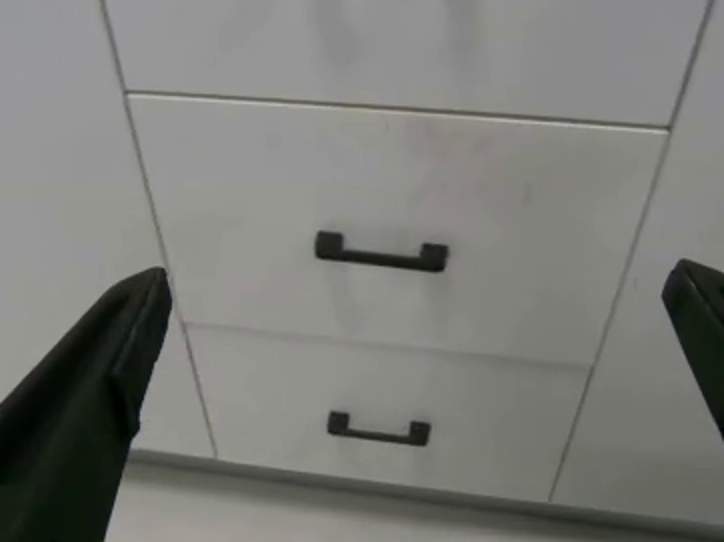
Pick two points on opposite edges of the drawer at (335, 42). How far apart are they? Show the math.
Actual size ~ 35.7 cm
Endpoints: (117, 42), (693, 42)
Size in the image = 693 - 117 = 576 px
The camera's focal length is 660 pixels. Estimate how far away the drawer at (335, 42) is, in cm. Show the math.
Depth = focal length * actual size / size in the image = 660 * 35.7 / 576 = 40.9 cm
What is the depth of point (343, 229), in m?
0.493
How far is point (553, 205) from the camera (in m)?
0.453
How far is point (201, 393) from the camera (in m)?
0.648
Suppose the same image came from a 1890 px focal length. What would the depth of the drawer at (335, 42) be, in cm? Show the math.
Depth = focal length * actual size / size in the image = 1890 * 35.7 / 576 = 117.1 cm
